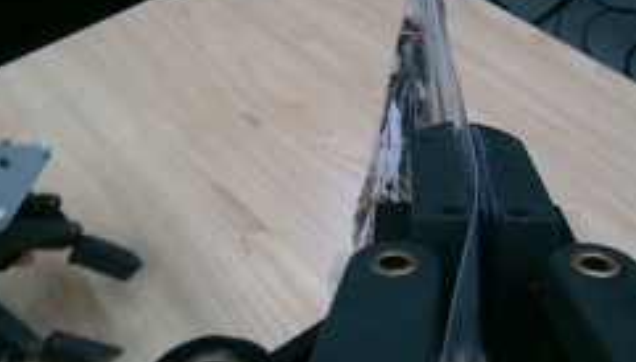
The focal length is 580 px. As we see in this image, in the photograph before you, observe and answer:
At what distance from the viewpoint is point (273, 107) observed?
51.2cm

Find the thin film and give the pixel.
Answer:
(420, 33)

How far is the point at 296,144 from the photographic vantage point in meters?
0.482

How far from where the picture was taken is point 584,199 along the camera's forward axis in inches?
16.09

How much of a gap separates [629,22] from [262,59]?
1.283 meters

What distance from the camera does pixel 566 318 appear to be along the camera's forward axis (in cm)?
6.5

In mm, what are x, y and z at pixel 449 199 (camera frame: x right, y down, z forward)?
(20, 3, 83)

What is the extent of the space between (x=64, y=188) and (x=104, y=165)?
0.033 m

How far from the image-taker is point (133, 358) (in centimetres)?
38.8

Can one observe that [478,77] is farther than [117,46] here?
No

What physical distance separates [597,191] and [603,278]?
0.389 meters

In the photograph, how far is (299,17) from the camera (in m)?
0.587

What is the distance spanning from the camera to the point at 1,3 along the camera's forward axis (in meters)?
0.964

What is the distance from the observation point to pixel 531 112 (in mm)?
467

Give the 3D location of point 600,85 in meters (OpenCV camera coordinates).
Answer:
(0.251, -0.084, 0.476)

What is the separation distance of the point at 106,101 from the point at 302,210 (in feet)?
0.730

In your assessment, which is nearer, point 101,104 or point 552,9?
point 101,104

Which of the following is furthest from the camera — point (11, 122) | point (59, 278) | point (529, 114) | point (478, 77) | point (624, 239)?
point (11, 122)
